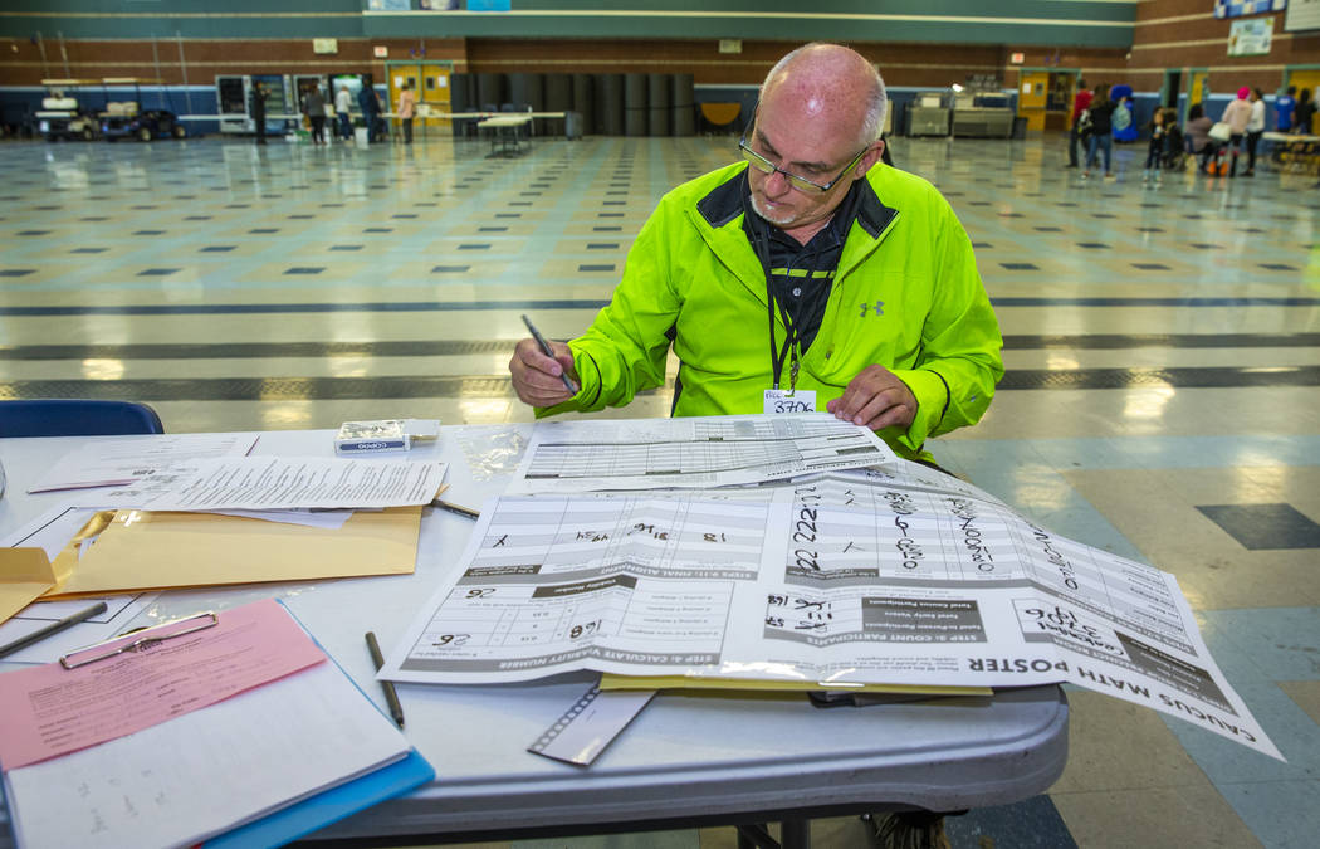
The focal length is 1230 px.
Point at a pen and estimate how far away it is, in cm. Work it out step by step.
Pixel: (386, 684)
Endpoints: (367, 632), (401, 726)
Span in pixels = sqrt((401 - 367)**2 + (726 - 632)**2) = 100 px
Physical span ~ 8.2 cm
Depth = focal length * physical span / span in pixels = 1230 * 8.2 / 100 = 100.9 cm
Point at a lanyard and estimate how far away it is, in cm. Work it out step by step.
Pixel: (783, 315)
Endpoints: (748, 210), (792, 393)
Span in pixels = sqrt((792 - 748)**2 + (393 - 210)**2) = 188 px
Physical span ~ 26.3 cm
Depth = focal length * physical span / span in pixels = 1230 * 26.3 / 188 = 172.1 cm
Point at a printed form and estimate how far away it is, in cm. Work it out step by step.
Pixel: (816, 593)
Endpoints: (446, 586), (1192, 619)
Span in pixels = sqrt((1192 - 446)**2 + (619 - 586)**2) = 747 px
Physical span ~ 66.8 cm
Depth = focal length * physical span / span in pixels = 1230 * 66.8 / 747 = 110.0 cm
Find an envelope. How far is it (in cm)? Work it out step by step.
Pixel: (230, 550)
Endpoints: (55, 560), (415, 541)
Span in pixels = sqrt((415 - 55)**2 + (560 - 541)**2) = 361 px
Physical span ~ 35.5 cm
Depth = focal length * physical span / span in pixels = 1230 * 35.5 / 361 = 121.0 cm
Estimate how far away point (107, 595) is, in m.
1.15
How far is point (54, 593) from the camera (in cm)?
113.3
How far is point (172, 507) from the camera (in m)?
1.29
